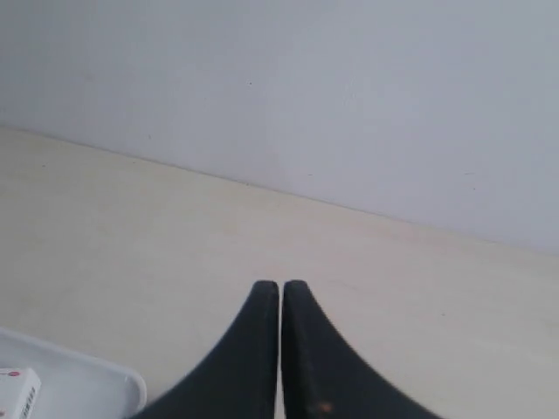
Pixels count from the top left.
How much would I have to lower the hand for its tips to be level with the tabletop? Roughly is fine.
33 centimeters
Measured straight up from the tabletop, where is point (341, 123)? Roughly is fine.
15 centimeters
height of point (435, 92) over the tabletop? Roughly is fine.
21 centimeters
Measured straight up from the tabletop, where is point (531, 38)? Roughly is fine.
29 centimeters
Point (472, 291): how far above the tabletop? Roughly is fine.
0 centimeters
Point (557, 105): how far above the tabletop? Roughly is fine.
22 centimeters
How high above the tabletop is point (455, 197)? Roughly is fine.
7 centimeters
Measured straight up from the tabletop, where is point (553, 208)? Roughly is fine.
8 centimeters
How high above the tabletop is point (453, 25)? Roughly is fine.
29 centimeters
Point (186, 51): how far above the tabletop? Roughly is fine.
21 centimeters
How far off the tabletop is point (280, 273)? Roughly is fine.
0 centimeters
